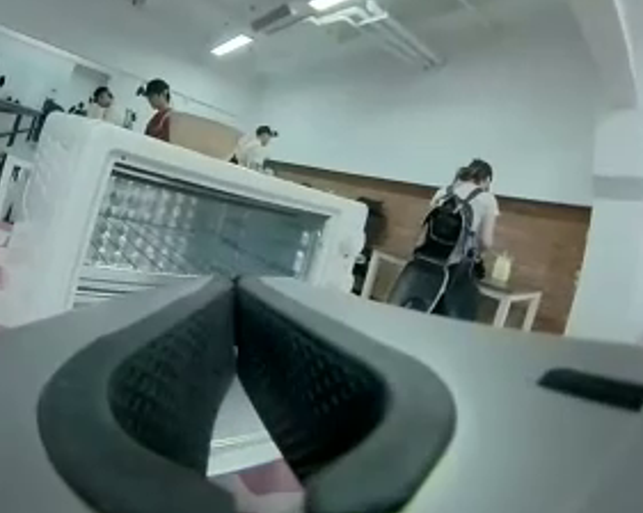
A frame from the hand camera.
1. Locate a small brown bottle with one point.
Small brown bottle not found
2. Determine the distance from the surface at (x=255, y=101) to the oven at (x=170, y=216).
5.98 metres
